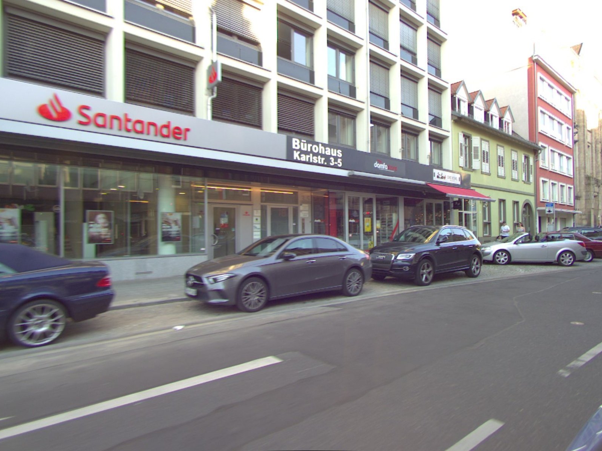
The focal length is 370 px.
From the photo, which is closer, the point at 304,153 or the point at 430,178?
the point at 304,153

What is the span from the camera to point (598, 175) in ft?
137

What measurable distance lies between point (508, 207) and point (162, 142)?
2525 cm

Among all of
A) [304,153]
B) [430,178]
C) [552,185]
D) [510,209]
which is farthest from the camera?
[552,185]

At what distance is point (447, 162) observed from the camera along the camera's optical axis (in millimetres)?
22137

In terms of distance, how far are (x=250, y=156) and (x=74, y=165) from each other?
4.67 m

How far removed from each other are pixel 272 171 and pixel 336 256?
5.94m

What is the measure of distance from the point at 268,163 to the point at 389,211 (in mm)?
9065

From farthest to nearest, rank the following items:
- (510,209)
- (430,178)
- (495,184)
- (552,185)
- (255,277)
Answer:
(552,185), (510,209), (495,184), (430,178), (255,277)

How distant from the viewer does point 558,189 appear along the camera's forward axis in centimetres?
3462

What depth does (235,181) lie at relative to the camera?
13488 mm

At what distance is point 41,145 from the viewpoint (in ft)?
30.1

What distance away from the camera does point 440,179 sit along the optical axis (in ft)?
62.2

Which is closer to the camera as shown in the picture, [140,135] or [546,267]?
[140,135]

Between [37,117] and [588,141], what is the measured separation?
50769 millimetres

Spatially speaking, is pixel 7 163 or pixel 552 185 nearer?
pixel 7 163

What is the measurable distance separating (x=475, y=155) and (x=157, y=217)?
801 inches

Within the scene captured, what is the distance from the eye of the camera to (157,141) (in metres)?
10.9

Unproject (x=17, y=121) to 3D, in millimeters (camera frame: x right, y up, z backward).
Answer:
(-6054, 2151, -8150)

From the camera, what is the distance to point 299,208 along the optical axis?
15.8 metres

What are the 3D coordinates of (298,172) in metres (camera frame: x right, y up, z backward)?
(-0.10, 1.94, -14.09)

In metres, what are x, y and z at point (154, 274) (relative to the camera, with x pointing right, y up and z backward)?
(-4.21, -1.34, -10.84)

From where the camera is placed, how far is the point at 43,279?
5.23m
